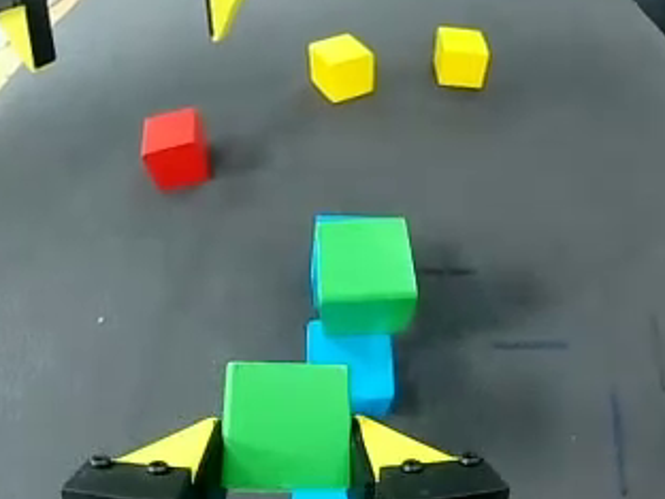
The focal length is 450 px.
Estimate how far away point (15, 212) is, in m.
0.248
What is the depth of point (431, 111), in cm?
25.9
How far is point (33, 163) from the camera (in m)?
0.271
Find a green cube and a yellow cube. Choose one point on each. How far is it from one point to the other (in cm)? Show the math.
Green cube: at (284, 414), depth: about 9.9 cm
Yellow cube: at (342, 62), depth: about 24.9 cm
Difference in the image plane: about 15.5 cm
Depth difference = 24.9 - 9.9 = 15.0 cm
Distance = sqrt(difference in the image plane^2 + depth difference^2) = sqrt(15.5^2 + 15.0^2) = 21.6 cm
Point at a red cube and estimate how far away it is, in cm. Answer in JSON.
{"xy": [175, 158], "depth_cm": 22.8}
